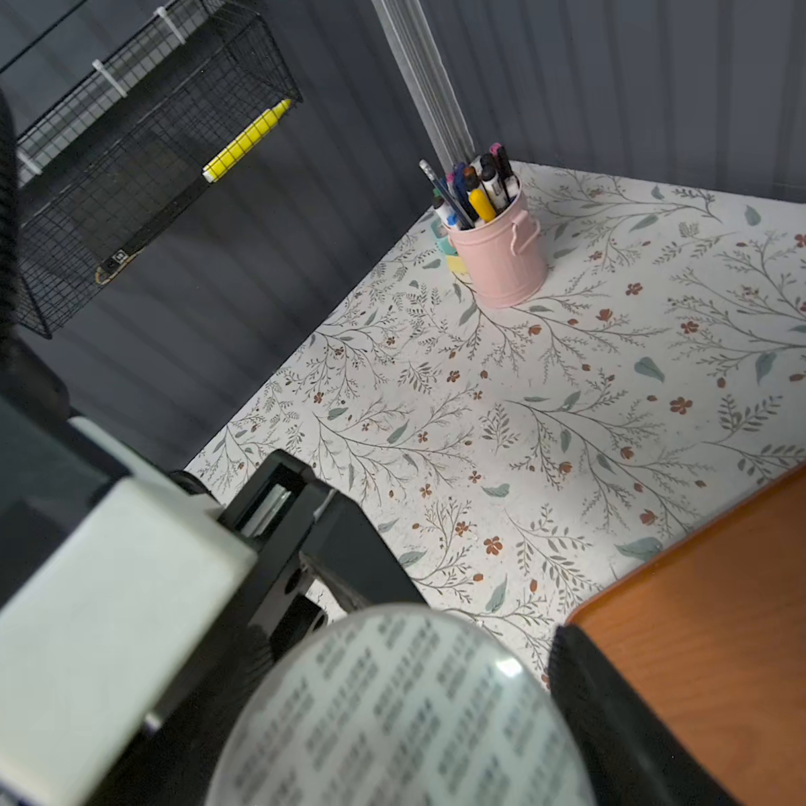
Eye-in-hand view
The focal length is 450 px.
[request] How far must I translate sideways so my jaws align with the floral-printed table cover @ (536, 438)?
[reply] Roughly 11.6 cm right.
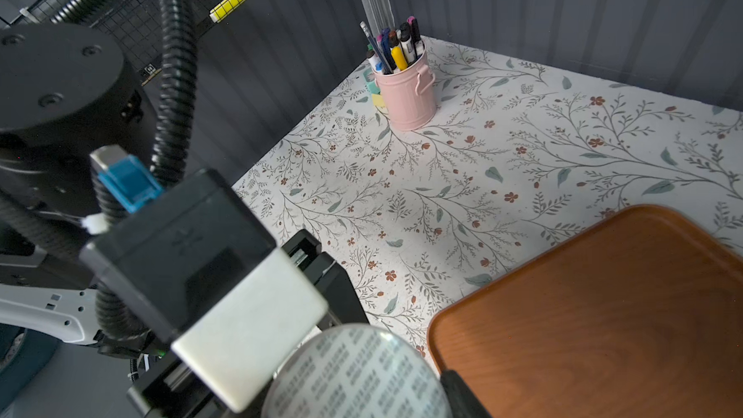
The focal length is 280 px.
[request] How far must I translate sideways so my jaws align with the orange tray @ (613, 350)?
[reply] Roughly 25.0 cm right.
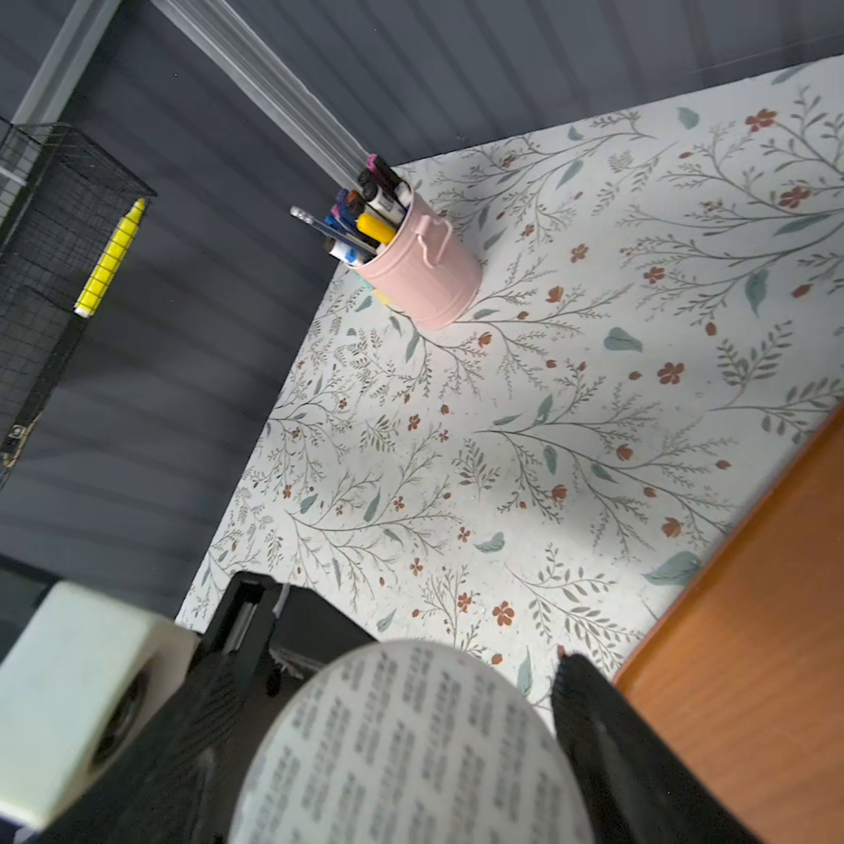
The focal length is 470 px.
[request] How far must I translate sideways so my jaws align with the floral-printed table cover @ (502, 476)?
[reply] Roughly 8.3 cm right.
